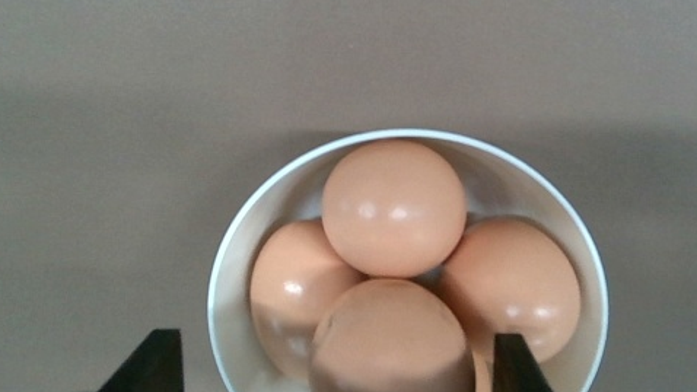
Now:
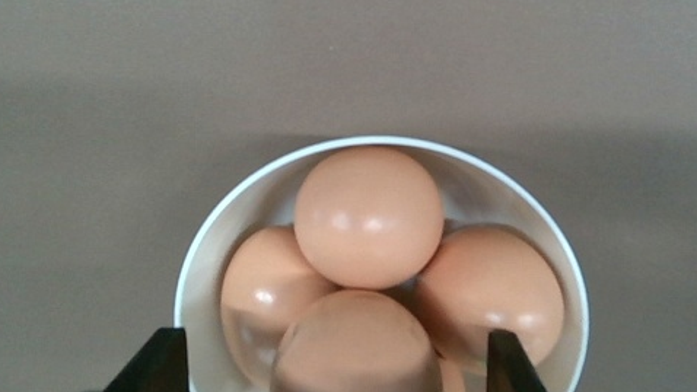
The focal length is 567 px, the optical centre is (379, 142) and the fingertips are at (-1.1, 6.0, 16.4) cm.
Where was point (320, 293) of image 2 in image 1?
[349, 283]
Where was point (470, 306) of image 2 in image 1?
[492, 296]
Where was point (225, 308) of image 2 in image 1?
[254, 300]
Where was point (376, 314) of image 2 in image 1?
[407, 301]
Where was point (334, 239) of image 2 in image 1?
[361, 230]
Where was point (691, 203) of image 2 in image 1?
out of view
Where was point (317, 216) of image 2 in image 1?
[344, 207]
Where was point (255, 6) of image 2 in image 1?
[277, 7]
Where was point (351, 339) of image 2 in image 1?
[384, 326]
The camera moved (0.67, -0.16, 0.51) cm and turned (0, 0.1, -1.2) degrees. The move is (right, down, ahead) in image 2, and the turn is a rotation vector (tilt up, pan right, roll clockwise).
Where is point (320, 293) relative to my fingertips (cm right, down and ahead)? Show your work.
Match in image 1: (349, 283)
Lens distortion: small
With the camera's turn undone = (349, 283) rotated by (0, -0.1, 1.2) degrees = (345, 282)
Disparity in x = 345 - 320 = 25 px
Pixels from centre = 345 - 379 = -34 px
Depth = (focal length × move right - pixels from centre × move ahead) / disparity = (567 × 0.67 - (-34) × 0.51) / 25 = (379.89 - (-17.34)) / 25 = 397.23 / 25 = 15.9 cm
Right of the camera = (x - centre x) × depth / focal length = (320 - 379) × 15.9 / 567 = -1.7 cm
Down from the camera = (y - centre y) × depth / focal length = (293 - 142) × 15.9 / 567 = 4.2 cm
From the fingertips = (right, down, depth) - fingertips = (-1.7, 4.2, 15.9) - (-1.1, 6.0, 16.4) = (-0.6, -1.8, -0.5) cm
If I closed now, would that point be between the fingertips? maybe
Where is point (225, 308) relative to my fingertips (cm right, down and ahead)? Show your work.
Match in image 1: (254, 300)
Lens distortion: small
With the camera's turn undone = (254, 300) rotated by (0, -0.1, 1.2) degrees = (250, 297)
Disparity in x = 250 - 225 = 25 px
Pixels from centre = 250 - 379 = -129 px
Depth = (focal length × move right - pixels from centre × move ahead) / disparity = (567 × 0.67 - (-129) × 0.51) / 25 = (379.89 - (-65.79)) / 25 = 445.68 / 25 = 17.8 cm
Right of the camera = (x - centre x) × depth / focal length = (225 - 379) × 17.8 / 567 = -4.8 cm
Down from the camera = (y - centre y) × depth / focal length = (308 - 142) × 17.8 / 567 = 5.2 cm
From the fingertips = (right, down, depth) - fingertips = (-4.8, 5.2, 17.8) - (-1.1, 6.0, 16.4) = (-3.7, -0.8, 1.4) cm
If I closed now, would that point be between the fingertips? no
